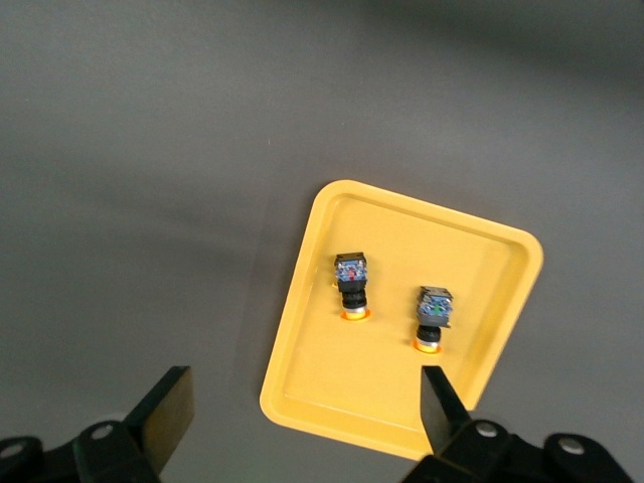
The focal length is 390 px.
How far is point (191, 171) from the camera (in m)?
0.454
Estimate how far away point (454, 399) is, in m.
0.122
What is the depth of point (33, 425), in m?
0.564
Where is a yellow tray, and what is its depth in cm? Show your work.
Location: (343, 379)
Edge pixels: (288, 294), (499, 356)
Apparent span = sqrt((499 - 288)^2 + (356 - 294)^2) = 220 px
Real span: about 26.9 cm
Distance from the camera = focal length * real span / apparent span = 390 * 26.9 / 220 = 47.7 cm
